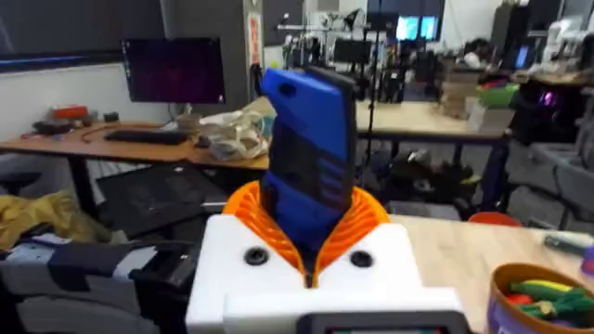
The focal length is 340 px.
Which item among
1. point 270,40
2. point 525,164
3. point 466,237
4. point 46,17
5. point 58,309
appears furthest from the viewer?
point 270,40

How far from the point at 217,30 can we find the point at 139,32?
23.95 inches

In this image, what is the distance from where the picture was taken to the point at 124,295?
0.385m

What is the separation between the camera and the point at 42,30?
6.320ft

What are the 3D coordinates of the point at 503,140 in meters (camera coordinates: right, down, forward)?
(1.200, -0.127, 2.011)

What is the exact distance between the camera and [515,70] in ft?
16.447

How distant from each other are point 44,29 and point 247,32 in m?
1.426

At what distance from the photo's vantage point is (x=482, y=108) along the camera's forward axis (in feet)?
6.676

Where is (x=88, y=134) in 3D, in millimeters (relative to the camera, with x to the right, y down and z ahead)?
(-1181, -150, 1884)

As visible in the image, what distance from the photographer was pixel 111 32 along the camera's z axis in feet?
7.883

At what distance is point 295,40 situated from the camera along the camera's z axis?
5.523 m

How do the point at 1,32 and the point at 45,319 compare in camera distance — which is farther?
the point at 1,32

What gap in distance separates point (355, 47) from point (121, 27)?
3.648m

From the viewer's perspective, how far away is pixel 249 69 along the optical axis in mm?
3020

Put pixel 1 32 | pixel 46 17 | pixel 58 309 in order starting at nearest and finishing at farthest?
pixel 58 309, pixel 1 32, pixel 46 17

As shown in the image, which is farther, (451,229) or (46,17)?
(46,17)

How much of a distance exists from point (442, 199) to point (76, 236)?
2.386m

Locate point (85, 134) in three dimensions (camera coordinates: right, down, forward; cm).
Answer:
(-119.7, -15.0, 188.5)

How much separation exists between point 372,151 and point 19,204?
3056 millimetres

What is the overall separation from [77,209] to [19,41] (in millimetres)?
1004

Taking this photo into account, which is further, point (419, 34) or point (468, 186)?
point (419, 34)

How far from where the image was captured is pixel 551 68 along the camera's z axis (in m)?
4.276

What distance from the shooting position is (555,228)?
89.30 inches
